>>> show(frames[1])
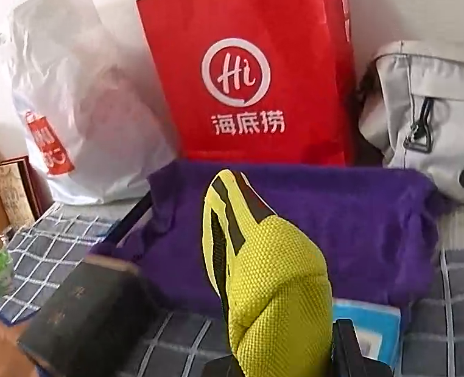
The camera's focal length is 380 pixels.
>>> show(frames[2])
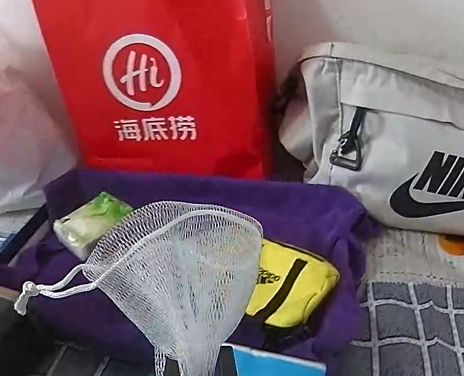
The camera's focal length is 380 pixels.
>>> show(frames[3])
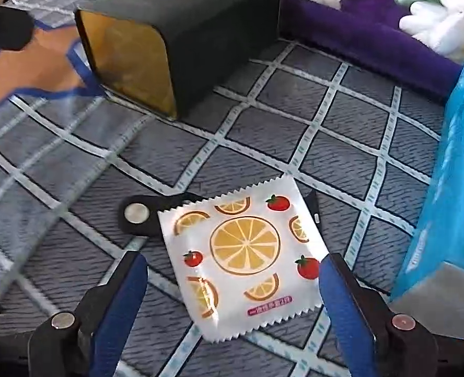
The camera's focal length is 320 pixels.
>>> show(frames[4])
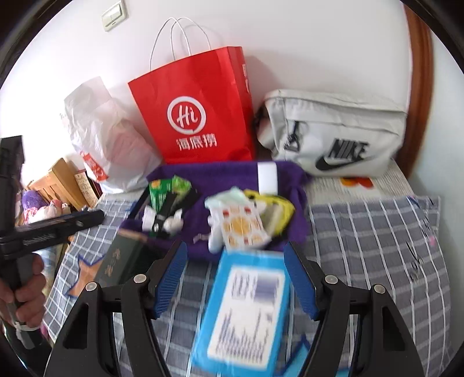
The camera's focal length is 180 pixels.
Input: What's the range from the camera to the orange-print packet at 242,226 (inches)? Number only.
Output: 9.2
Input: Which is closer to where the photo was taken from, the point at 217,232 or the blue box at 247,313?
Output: blue box at 247,313
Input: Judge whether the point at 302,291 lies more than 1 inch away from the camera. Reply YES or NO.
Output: YES
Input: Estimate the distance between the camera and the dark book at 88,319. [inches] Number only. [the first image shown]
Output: 11.1
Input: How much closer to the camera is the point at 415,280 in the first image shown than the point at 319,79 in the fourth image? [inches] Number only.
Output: 2.6
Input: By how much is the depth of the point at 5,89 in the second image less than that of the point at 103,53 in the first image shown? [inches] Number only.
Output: 2.9
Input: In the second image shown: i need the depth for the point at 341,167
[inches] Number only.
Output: 14.4
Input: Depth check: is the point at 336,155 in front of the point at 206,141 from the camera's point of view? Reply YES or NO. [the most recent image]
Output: YES
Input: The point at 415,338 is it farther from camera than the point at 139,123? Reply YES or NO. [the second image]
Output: NO
